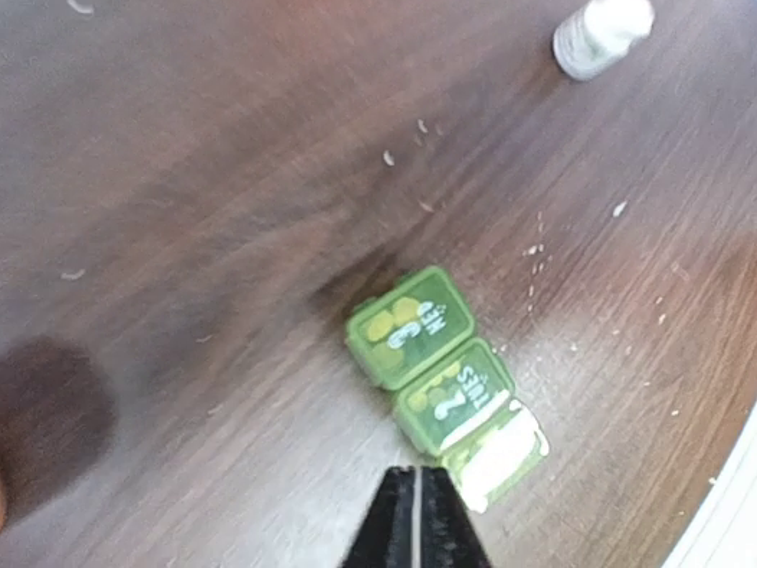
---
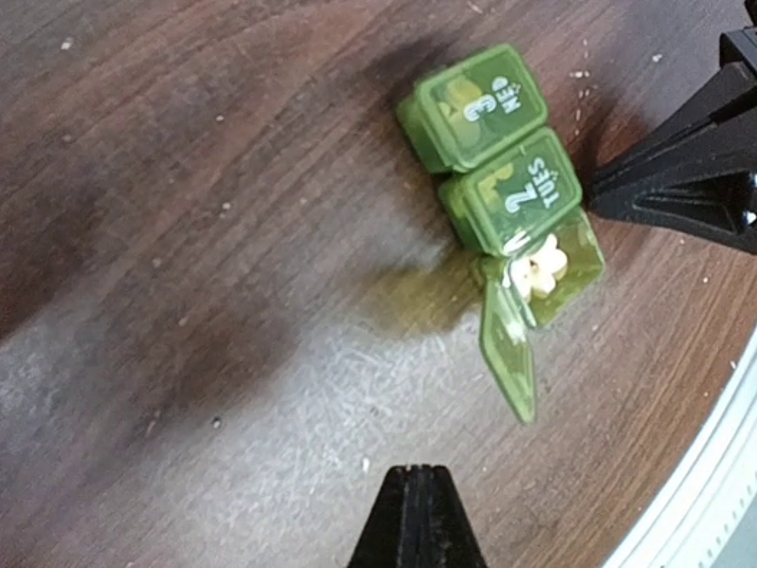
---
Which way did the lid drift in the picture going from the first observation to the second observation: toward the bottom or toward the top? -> Toward the top.
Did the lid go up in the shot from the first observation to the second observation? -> Yes.
